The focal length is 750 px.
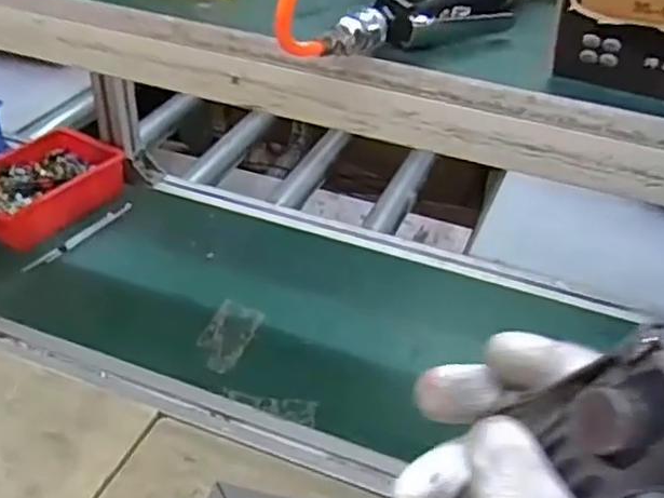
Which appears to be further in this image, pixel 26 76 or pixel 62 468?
pixel 26 76

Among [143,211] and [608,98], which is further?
[143,211]

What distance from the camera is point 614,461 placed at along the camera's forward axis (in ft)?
0.644

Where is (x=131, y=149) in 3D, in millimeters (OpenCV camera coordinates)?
(-289, -143, 1081)

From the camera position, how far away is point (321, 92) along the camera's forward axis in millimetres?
523

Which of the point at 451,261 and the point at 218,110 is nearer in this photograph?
the point at 451,261

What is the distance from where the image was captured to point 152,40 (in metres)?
0.554

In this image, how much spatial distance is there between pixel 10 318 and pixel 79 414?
18.6 cm

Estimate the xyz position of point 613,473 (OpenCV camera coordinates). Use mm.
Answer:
(75, 60, 198)

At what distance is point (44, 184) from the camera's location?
3.390 feet

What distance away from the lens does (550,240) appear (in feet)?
3.155

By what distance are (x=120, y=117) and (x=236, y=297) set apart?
342mm

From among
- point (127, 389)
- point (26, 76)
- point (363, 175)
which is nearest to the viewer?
point (127, 389)

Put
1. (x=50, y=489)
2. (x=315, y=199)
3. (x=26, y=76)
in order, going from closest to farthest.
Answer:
(x=50, y=489), (x=26, y=76), (x=315, y=199)

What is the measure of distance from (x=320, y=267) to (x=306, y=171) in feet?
0.840

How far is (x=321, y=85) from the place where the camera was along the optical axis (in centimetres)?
52.0

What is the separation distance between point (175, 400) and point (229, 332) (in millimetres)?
110

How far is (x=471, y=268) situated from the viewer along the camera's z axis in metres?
0.960

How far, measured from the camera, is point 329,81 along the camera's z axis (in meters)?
0.516

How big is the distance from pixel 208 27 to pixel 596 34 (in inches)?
10.36

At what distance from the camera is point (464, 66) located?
1.642 feet

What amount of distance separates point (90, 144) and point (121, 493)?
58.6 centimetres

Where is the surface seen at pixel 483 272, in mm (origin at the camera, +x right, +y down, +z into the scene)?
(193, 30, 947)
